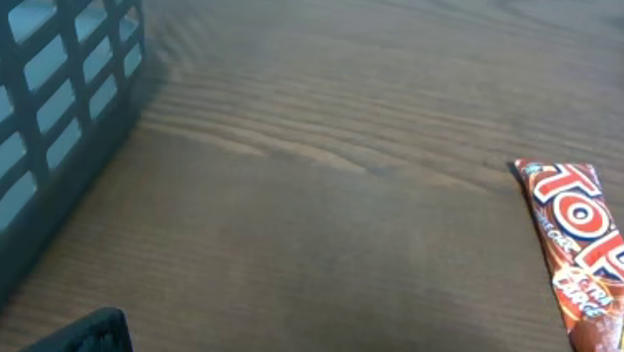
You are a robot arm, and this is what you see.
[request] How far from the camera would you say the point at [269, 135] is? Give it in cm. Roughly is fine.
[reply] 34 cm
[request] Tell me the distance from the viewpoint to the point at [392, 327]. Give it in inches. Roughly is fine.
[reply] 10 in
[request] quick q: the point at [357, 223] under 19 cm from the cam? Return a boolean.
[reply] false
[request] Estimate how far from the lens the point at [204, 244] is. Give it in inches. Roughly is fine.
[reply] 11 in
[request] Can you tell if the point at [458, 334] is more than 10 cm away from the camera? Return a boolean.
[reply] true
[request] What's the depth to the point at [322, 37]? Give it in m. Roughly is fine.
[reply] 0.42 m
